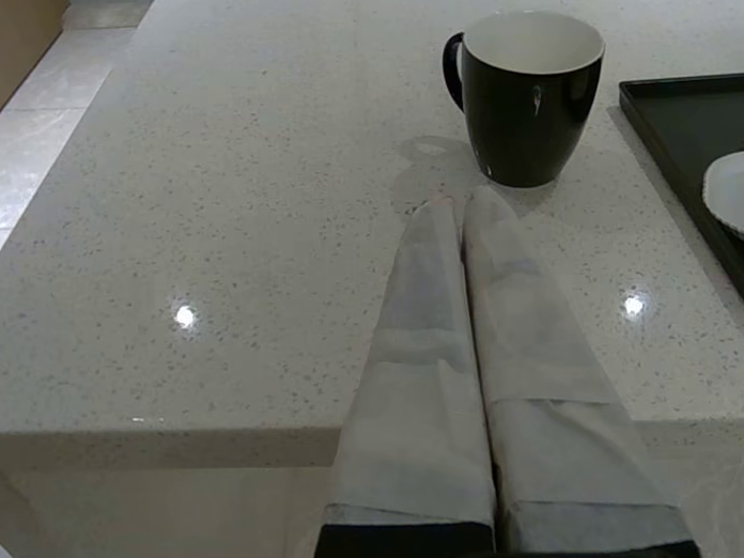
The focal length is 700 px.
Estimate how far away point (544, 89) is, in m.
0.415
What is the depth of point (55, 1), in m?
2.628
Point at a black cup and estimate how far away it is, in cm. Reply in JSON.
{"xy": [525, 84], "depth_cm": 41.4}
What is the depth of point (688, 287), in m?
0.414
